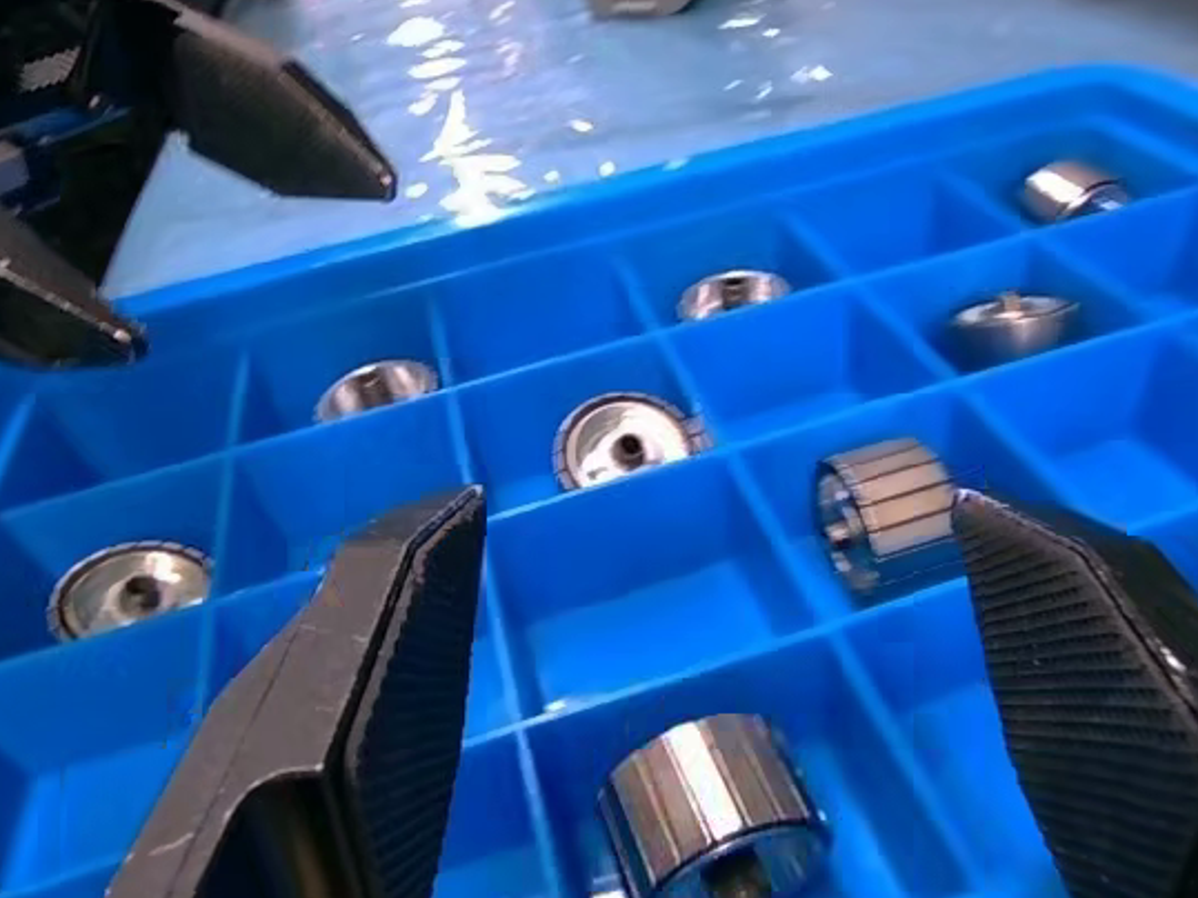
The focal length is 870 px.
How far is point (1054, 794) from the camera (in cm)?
8.1
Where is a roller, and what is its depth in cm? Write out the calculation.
Position in the image: (707, 812)
Edges: (615, 858), (807, 794)
Size in the image = sqrt((807 - 615)**2 + (858 - 794)**2) = 202 px
Actual size ~ 3.1 cm
Depth = focal length * actual size / size in the image = 870 * 3.1 / 202 = 13.4 cm
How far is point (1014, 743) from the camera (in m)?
0.09
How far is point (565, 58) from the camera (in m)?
0.52
